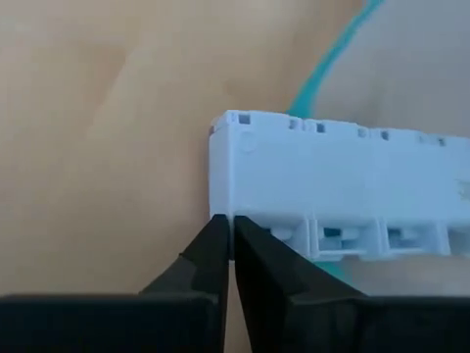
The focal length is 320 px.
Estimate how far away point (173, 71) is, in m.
0.140
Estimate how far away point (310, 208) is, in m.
0.114
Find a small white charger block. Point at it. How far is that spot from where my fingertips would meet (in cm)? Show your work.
Where the fingertips would meet: at (232, 231), depth: about 10.9 cm
Small white charger block: at (374, 194), depth: about 12.3 cm
Ahead = object depth - fingertip depth = 12.3 - 10.9 = 1.4 cm
Right of the fingertips: about 5.7 cm
Down from the fingertips: about -1.2 cm
Distance = sqrt(ahead^2 + right^2 + down^2) = sqrt(1.4^2 + 5.7^2 + (-1.2)^2) = 6.0 cm
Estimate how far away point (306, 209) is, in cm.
11.3
